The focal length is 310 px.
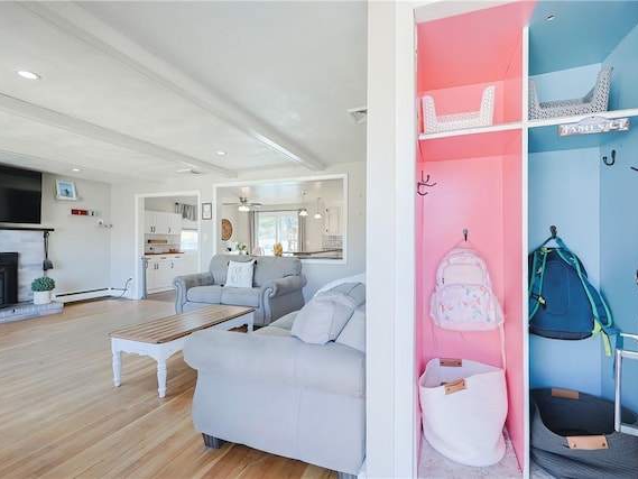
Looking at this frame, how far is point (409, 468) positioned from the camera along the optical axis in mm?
1210

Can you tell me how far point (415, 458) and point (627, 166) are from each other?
1553mm

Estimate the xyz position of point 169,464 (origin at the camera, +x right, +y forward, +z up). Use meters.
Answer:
(-0.77, 1.61, -1.17)

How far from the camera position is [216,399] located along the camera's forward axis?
66.4 inches

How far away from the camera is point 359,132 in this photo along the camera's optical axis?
355 centimetres

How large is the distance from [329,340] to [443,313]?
0.66 metres

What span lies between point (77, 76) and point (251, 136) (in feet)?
5.17

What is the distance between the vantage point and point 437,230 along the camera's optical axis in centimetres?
191

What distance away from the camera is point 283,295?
4.27 meters

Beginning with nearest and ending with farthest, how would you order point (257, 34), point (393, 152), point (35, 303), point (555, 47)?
point (393, 152)
point (555, 47)
point (257, 34)
point (35, 303)

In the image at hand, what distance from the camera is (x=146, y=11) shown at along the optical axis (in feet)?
5.44

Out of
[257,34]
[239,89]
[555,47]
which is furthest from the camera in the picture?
[239,89]

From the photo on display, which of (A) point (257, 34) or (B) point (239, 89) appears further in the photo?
(B) point (239, 89)

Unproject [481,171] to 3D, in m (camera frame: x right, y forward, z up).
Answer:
(0.95, 1.81, 0.40)

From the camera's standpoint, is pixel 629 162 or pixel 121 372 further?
pixel 121 372

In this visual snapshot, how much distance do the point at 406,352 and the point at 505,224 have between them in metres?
0.99

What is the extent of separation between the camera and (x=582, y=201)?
1.64 metres

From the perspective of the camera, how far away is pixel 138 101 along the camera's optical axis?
2719 millimetres

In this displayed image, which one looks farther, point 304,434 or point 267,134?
point 267,134

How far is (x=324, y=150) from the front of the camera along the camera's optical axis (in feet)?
14.2

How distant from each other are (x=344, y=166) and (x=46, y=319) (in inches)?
202

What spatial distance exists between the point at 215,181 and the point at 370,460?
5452mm

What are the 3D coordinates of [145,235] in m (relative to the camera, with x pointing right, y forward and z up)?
(-3.89, 6.97, 0.10)
